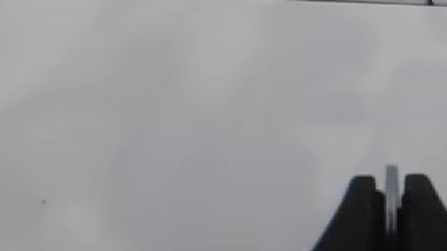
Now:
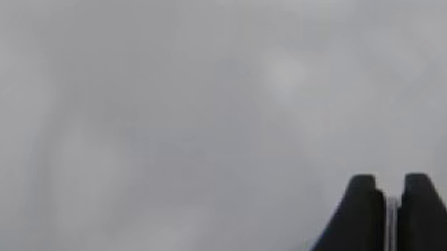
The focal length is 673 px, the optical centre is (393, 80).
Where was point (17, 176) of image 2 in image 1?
out of view
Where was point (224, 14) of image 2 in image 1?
[305, 168]
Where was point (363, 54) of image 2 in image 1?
hidden
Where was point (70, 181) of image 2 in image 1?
out of view
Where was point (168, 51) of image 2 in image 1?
[254, 196]
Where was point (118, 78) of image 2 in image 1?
[209, 217]
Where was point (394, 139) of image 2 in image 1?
out of view
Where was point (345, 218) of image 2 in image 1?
on the gripper
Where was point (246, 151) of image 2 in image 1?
out of view
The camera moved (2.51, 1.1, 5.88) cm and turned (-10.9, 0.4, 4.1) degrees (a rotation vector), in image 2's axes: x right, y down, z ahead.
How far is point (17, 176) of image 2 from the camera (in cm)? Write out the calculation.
Same point in image 1: out of view, so can't triangulate
Depth by eye ≈ 29.1 cm
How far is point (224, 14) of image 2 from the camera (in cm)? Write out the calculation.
Same point in image 1: (305, 168)
Lens distortion: small
With the camera's turn undone = (305, 168) rotated by (10.9, -0.4, -4.1) degrees = (303, 46)
Disparity in x = 303 - 224 = 79 px
Pixels from centre = 303 - 393 = -90 px
Depth = (focal length * move right - pixels from centre * move ahead) / disparity = (673 * 2.51 - (-90) * 5.88) / 79 = (1689.23 - (-529.2)) / 79 = 2218.43 / 79 = 28.1 cm
